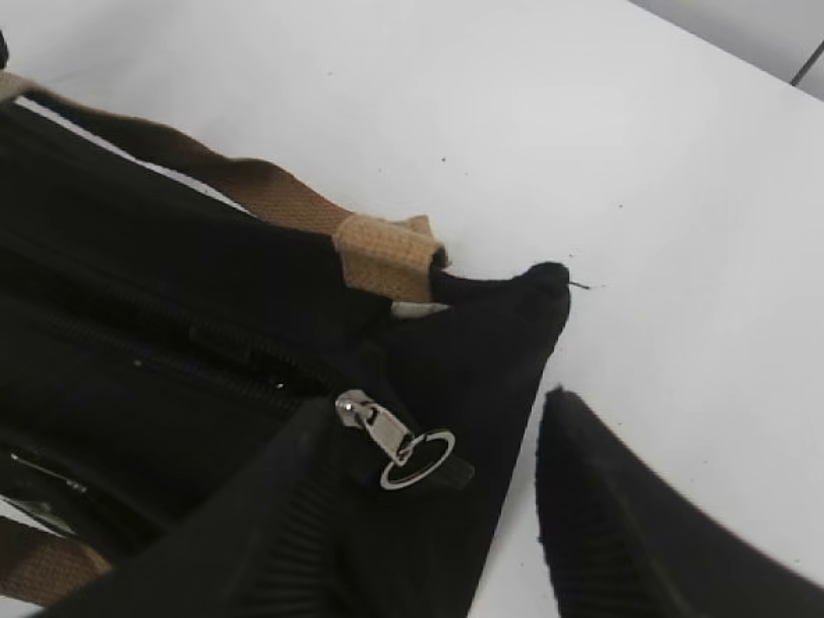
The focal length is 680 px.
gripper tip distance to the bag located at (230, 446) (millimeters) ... 63
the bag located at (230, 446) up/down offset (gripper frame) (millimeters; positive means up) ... -22
